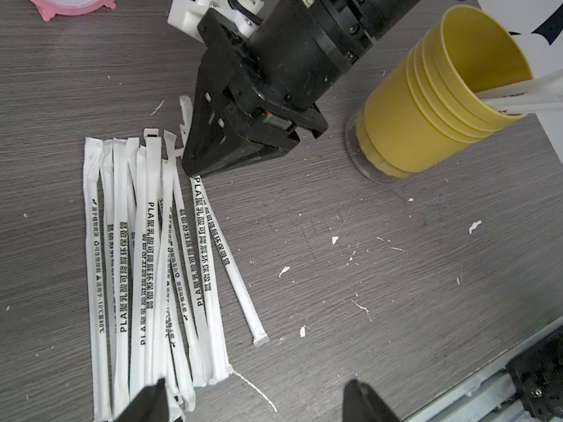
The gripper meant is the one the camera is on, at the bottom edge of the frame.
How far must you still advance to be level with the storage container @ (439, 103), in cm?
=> Still 23.5 centimeters.
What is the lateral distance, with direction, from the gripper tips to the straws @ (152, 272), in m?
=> Should be 0.087 meters left.
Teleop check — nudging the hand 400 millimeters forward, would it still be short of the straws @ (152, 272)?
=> No
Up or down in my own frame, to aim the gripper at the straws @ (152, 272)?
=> Shift down.
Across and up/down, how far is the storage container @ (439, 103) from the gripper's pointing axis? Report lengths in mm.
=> You'd move 170 millimeters right and 53 millimeters up.
